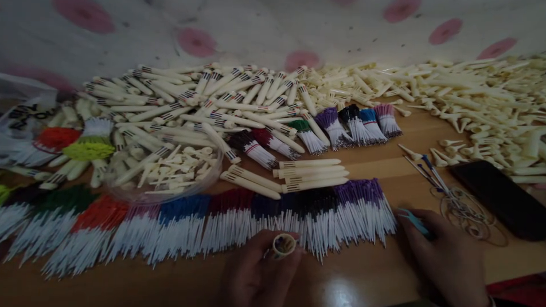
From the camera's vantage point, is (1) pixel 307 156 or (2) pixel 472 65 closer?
(1) pixel 307 156

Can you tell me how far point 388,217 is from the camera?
286mm

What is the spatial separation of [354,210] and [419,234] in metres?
0.087

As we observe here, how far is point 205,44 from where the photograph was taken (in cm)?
37.5

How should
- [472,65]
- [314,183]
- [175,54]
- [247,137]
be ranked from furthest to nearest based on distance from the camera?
[472,65], [175,54], [247,137], [314,183]

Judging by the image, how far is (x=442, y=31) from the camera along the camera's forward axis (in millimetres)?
379

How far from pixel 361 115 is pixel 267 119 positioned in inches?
8.10

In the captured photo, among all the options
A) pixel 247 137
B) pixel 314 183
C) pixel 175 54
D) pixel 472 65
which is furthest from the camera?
pixel 472 65

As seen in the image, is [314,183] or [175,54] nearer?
[314,183]

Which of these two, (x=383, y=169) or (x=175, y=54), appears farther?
(x=175, y=54)

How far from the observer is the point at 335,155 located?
14.50 inches

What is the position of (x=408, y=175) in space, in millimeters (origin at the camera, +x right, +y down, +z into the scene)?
(253, 54, 324)

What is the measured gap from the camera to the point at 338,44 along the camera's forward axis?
400 mm

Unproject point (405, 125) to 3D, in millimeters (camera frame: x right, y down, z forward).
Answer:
(318, -89, 398)

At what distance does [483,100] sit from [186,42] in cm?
69.1

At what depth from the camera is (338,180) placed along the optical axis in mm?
320

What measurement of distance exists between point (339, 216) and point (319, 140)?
0.173m

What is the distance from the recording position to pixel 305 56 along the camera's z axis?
1.377ft

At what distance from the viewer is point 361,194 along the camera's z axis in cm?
30.4

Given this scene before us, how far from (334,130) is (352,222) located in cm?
21.2

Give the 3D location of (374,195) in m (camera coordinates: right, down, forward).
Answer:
(0.169, 0.090, 0.299)

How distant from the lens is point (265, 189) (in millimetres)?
325

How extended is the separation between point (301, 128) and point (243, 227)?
0.250 m
